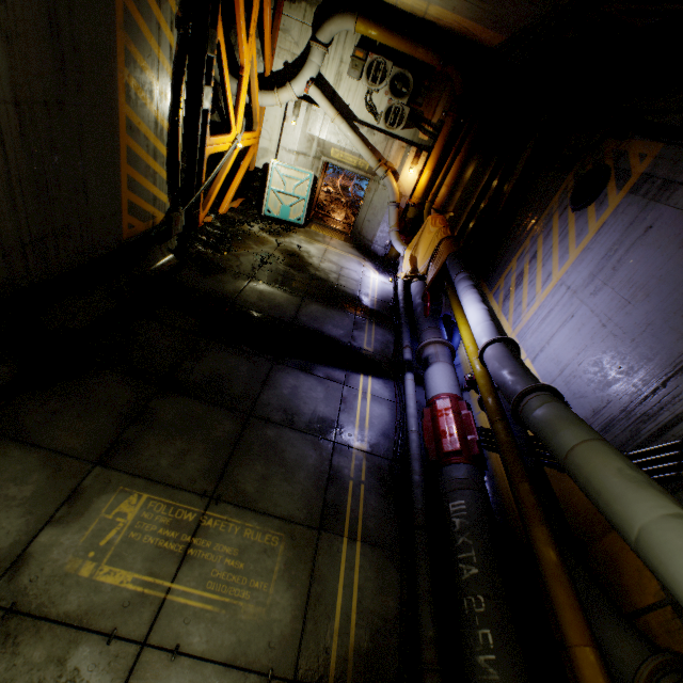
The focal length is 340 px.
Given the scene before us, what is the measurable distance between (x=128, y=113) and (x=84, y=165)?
4.33ft

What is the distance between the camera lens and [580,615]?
2.96m

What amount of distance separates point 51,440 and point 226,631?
10.5ft

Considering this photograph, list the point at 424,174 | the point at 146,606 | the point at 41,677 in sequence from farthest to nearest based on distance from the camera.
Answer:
the point at 424,174
the point at 146,606
the point at 41,677

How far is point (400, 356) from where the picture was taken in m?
8.66

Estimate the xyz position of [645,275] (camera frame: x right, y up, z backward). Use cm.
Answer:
(410, 89, -461)

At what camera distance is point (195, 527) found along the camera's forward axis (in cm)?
415

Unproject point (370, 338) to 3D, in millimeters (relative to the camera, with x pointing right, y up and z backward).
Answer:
(763, 69, -8875)

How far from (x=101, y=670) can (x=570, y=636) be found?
408 cm

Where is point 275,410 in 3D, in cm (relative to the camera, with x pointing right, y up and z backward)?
(-115, -121, -599)

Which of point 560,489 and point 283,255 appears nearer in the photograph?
point 560,489

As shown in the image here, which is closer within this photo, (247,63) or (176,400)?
(176,400)

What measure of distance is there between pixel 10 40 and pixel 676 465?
8.38 m

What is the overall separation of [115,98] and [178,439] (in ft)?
17.9

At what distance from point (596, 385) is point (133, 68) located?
8673mm

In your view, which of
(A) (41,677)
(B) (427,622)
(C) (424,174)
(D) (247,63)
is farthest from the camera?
(C) (424,174)

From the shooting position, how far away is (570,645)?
112 inches

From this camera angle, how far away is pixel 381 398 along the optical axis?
23.5 ft

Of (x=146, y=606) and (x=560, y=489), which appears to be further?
(x=560, y=489)

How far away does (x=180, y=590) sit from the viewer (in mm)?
3643

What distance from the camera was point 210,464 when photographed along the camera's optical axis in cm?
483

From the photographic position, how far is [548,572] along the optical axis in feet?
10.8

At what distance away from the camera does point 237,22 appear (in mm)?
8586
